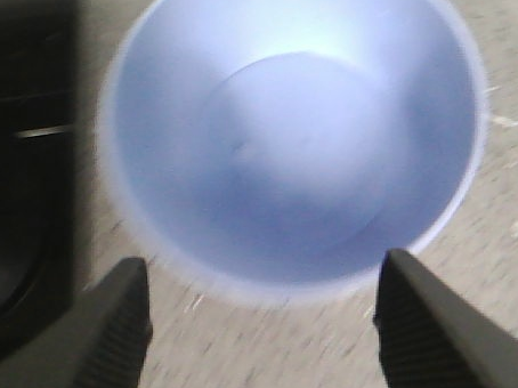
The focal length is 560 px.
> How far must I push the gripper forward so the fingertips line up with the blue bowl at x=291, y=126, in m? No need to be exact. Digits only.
0.17
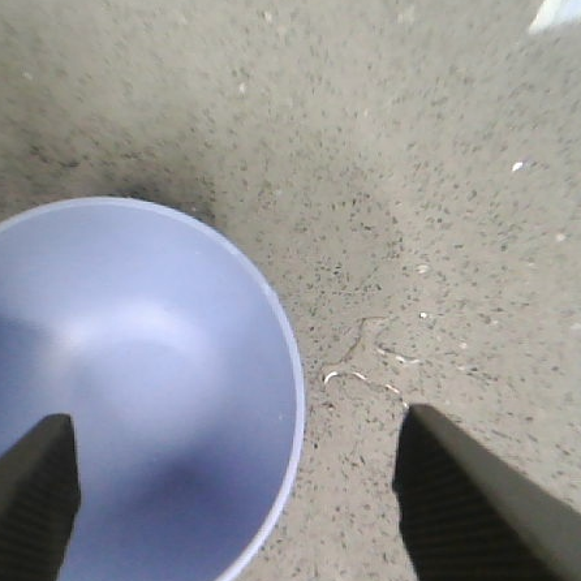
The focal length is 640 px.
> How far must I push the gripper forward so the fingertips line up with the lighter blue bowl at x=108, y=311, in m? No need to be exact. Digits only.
0.17
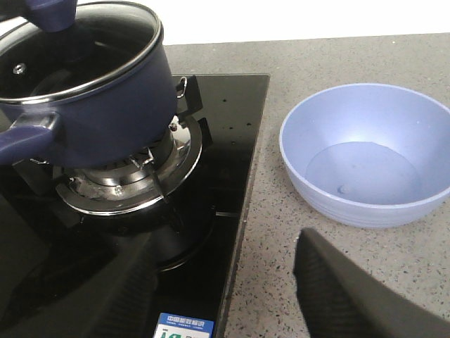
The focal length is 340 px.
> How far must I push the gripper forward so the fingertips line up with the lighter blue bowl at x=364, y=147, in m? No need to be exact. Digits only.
0.25
